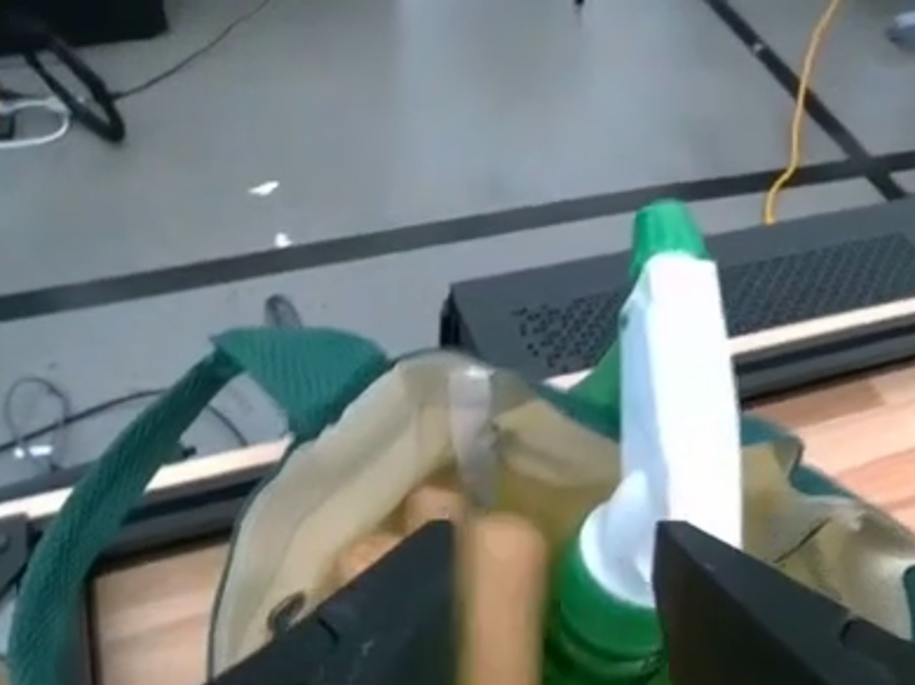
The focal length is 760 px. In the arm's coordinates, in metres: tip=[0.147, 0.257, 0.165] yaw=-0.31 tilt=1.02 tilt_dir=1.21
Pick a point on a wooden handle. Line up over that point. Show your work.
Wooden handle: at (496, 669)
Going straight down, the gripper lands at: (524, 682)
Offset right in the image ≈ -0.006 m
Offset up in the image ≈ 0.001 m
Image right, in the arm's axes = (cos(yaw), sin(yaw)) = (cos(-0.31), sin(-0.31)) = (0.952, -0.305)
Image up, in the arm's axes = (-sin(yaw), cos(yaw)) = (0.305, 0.952)
Move = offset right * image right + offset up * image up = -0.006 * (0.952, -0.305) + 0.001 * (0.305, 0.952) = (-0.005, 0.003) m
Target = tip + move = (0.147, 0.257) + (-0.005, 0.003) = (0.142, 0.260) m
Distance to move = sqrt((-0.005)^2 + 0.003^2) = 0.006 m
Lined up before the move (within 0.02 m)? 0.006 < 0.02, so yes
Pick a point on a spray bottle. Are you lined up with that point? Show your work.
Spray bottle: at (676, 402)
Going straight down, the gripper lands at: (524, 682)
Offset right in the image ≈ 0.025 m
Offset up in the image ≈ 0.040 m
Image right, in the arm's axes = (cos(yaw), sin(yaw)) = (cos(-0.31), sin(-0.31)) = (0.952, -0.305)
Image up, in the arm's axes = (-sin(yaw), cos(yaw)) = (0.305, 0.952)
Move = offset right * image right + offset up * image up = 0.025 * (0.952, -0.305) + 0.040 * (0.305, 0.952) = (0.036, 0.030) m
Target = tip + move = (0.147, 0.257) + (0.036, 0.030) = (0.183, 0.287) m
Distance to move = sqrt(0.036^2 + 0.030^2) = 0.047 m
Lined up (within 0.02 m)? 0.047 >= 0.02, so no
